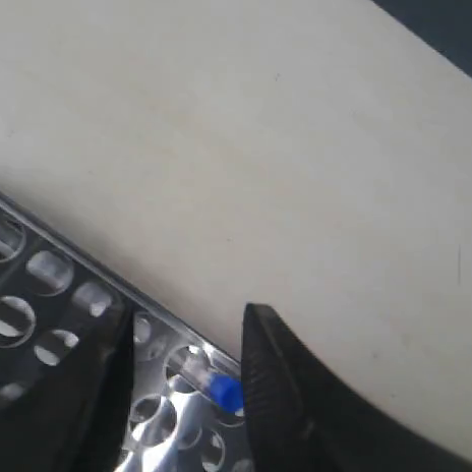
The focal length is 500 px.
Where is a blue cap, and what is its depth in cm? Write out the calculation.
Pixel: (225, 390)
Opposite edges: (221, 407), (233, 378)
Span in pixels = sqrt((233 - 221)^2 + (407 - 378)^2) = 31 px
Actual span: about 1.2 cm
Distance from the camera = focal length * actual span / span in pixels = 500 * 1.2 / 31 = 19.4 cm
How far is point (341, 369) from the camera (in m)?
0.335
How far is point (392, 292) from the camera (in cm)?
35.0
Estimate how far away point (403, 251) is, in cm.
35.6
